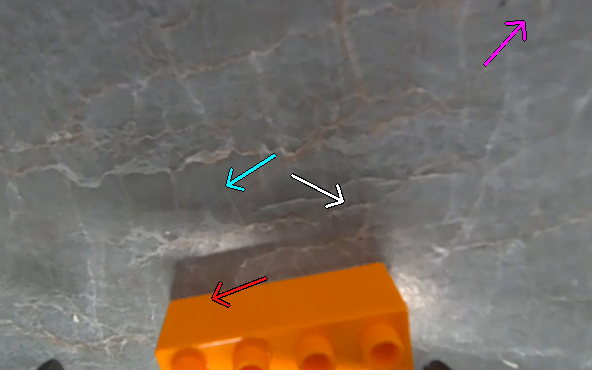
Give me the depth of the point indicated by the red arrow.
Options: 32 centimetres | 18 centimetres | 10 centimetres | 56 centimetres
10 centimetres

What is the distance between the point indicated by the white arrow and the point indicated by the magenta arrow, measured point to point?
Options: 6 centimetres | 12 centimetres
6 centimetres

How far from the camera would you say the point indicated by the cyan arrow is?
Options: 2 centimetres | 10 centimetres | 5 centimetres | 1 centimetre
10 centimetres

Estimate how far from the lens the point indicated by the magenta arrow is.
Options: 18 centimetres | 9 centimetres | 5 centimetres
9 centimetres

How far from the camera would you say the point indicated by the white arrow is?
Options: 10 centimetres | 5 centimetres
10 centimetres

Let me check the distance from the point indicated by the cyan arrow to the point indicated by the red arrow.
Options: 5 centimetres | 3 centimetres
3 centimetres

